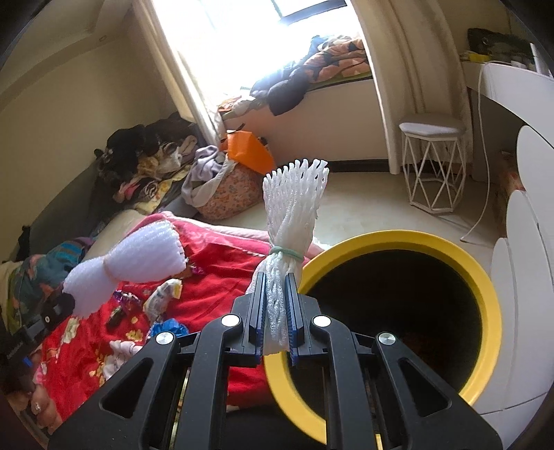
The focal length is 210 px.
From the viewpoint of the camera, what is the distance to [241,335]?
0.245 feet

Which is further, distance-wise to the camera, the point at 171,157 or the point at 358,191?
the point at 171,157

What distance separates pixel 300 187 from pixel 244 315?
3.91 inches

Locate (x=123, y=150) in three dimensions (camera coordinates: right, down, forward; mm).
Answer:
(-1300, -655, 1388)

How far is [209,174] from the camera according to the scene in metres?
1.467

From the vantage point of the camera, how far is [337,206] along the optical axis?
124.0cm

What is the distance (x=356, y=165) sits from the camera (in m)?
1.422

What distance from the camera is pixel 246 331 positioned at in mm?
77

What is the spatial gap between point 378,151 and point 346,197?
15.98 inches

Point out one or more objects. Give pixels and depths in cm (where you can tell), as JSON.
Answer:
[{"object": "blanket", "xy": [215, 276], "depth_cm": 36.9}, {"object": "green band", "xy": [287, 251]}, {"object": "large net", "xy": [128, 256]}, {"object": "bin", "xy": [492, 312]}]

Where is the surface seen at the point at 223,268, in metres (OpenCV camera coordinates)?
(-0.092, 0.073, 0.365)

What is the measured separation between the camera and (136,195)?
5.004 ft

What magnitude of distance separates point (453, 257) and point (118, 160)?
203.9 centimetres

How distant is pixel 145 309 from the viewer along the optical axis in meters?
0.324

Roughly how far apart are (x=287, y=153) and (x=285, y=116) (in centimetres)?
32.8

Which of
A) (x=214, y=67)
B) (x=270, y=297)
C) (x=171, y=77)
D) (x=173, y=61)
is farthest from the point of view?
(x=214, y=67)

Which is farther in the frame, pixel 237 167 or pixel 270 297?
pixel 237 167

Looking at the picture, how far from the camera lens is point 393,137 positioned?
2.935 feet
